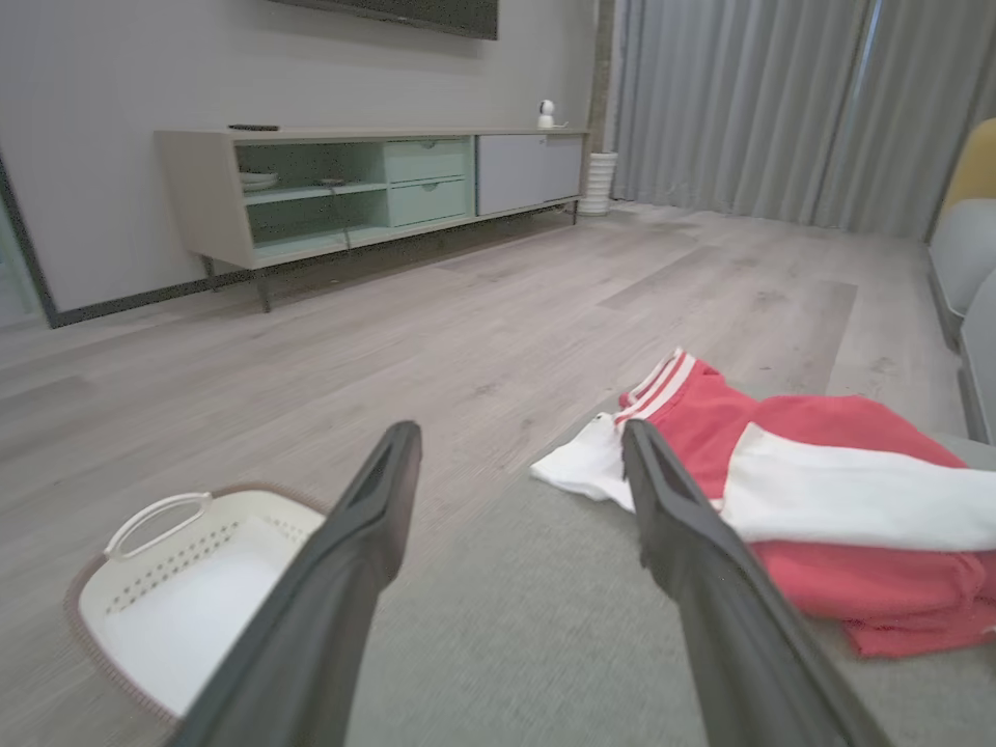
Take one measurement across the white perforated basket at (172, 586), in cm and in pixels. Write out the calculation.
Real size ≈ 23.6 cm
Opposite edges: (109, 675), (245, 485)
Size in pixels = √((245 − 109)² + (675 − 485)²) = 234 px
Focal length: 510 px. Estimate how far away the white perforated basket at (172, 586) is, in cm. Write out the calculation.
Depth = focal length × real size / size in pixels = 510 × 23.6 / 234 = 51.4 cm
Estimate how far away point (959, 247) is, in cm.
161.8
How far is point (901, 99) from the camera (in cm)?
271.5
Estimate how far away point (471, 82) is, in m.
2.343
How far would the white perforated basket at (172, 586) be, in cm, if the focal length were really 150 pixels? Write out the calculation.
Depth = focal length × real size / size in pixels = 150 × 23.6 / 234 = 15.1 cm
